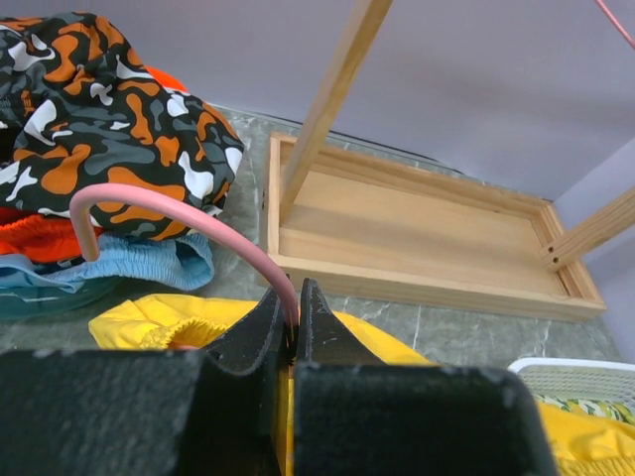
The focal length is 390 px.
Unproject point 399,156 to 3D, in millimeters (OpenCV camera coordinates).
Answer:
(167, -170, 781)

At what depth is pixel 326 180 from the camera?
0.630 meters

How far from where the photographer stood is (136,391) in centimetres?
3.2

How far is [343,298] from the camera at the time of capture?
0.518 metres

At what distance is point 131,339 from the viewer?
0.250m

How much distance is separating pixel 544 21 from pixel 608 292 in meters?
0.500

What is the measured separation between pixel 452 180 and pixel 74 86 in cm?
56.9

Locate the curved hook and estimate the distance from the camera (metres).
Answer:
(179, 212), 0.097 metres

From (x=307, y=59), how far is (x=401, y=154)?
27.6 cm

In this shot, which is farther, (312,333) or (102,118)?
(102,118)

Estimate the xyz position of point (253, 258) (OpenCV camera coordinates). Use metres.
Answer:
(-0.016, 0.005, 0.102)

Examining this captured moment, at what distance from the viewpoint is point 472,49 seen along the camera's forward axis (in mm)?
628

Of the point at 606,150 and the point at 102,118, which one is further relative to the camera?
the point at 606,150

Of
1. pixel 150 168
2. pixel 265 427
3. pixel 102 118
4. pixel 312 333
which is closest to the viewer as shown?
pixel 265 427

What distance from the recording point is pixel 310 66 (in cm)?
63.4

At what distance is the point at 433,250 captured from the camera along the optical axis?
2.055 ft

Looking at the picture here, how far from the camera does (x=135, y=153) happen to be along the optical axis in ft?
1.114

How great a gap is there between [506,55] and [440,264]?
0.366m
